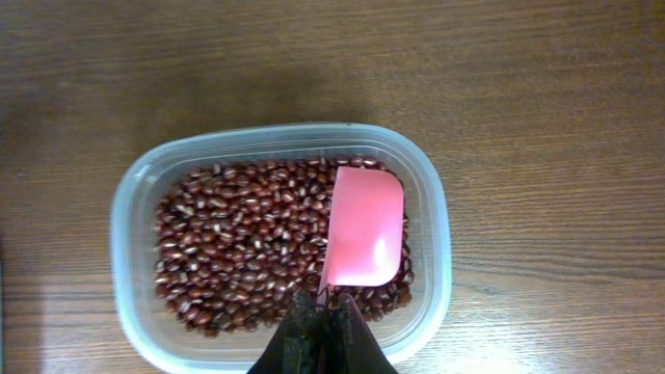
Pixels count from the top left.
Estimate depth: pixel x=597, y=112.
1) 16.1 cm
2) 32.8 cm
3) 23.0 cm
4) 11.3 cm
3

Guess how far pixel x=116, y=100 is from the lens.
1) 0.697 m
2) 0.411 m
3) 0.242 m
3

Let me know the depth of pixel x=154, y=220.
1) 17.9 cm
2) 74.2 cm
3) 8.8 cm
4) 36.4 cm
1

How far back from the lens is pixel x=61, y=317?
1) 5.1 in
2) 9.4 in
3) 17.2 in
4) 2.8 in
2

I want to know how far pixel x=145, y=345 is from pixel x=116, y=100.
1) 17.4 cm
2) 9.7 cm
1

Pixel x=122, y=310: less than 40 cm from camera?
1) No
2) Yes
2

